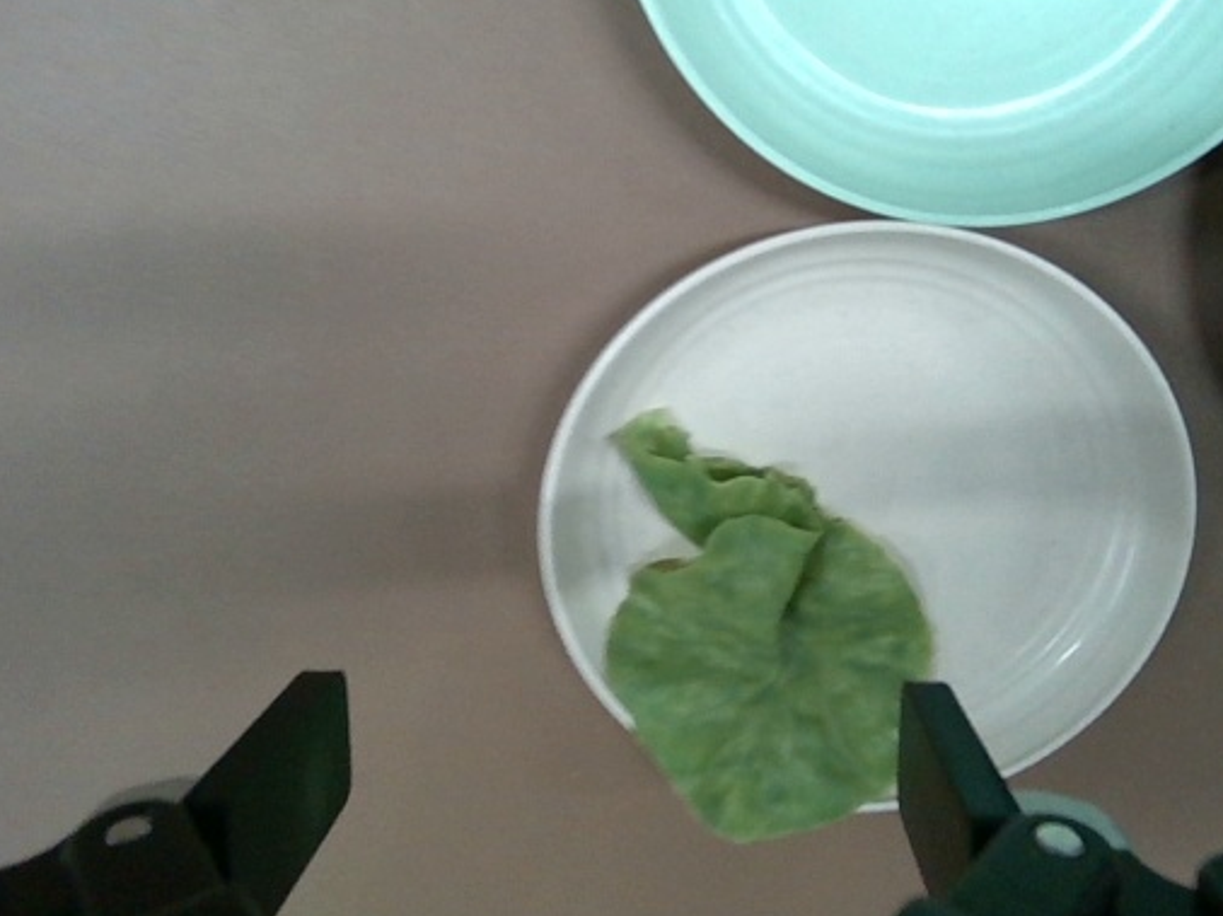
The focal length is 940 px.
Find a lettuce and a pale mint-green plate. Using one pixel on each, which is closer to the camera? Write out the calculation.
Lettuce: pixel (764, 651), depth ≈ 30.6 cm
Pale mint-green plate: pixel (992, 3), depth ≈ 25.7 cm
Depths: 25.7 < 30.6
Closer to the camera: pale mint-green plate
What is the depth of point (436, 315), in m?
0.29
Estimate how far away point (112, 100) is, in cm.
27.7
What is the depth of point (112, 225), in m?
0.29
